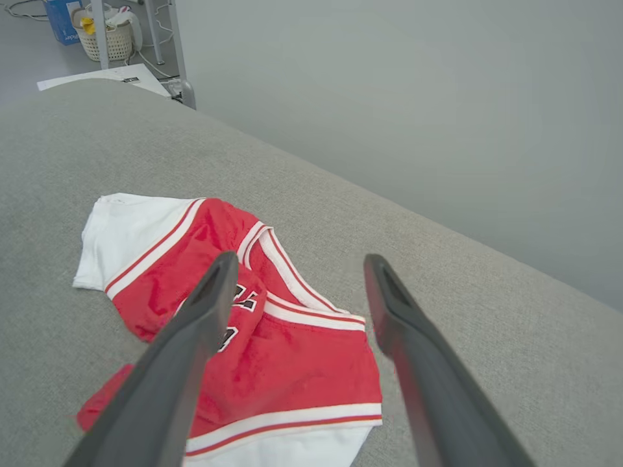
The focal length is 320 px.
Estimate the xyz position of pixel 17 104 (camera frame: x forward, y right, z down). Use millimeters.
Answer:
(473, -478, -210)

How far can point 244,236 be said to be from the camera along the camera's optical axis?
13.02 inches

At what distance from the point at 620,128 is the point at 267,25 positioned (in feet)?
1.782

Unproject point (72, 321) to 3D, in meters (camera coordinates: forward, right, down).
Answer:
(0.269, -0.214, 0.079)

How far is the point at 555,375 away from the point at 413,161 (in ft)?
1.217

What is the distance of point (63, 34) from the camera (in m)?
1.263

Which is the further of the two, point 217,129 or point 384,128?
point 384,128

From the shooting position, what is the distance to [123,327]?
0.272 meters

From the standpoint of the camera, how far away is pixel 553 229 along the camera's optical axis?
0.515 metres

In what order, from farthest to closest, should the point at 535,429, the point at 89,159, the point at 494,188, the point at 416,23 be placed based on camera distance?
the point at 494,188 > the point at 416,23 > the point at 89,159 > the point at 535,429

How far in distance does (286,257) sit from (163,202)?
157 mm

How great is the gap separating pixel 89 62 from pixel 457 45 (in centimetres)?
142.6

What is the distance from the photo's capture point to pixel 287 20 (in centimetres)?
54.2

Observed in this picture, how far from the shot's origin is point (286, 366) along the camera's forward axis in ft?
0.790

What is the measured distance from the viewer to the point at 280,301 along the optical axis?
11.35 inches

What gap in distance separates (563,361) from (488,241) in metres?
0.285

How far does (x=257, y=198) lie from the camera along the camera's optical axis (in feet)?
1.283

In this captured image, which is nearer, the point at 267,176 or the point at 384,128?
the point at 267,176

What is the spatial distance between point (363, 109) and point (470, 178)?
212mm

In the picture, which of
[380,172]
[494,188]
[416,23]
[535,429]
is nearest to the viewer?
[535,429]

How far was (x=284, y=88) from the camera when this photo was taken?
62.9 centimetres

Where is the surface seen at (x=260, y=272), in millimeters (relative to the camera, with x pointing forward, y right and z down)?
(318, -51, 39)

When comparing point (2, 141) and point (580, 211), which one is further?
point (580, 211)
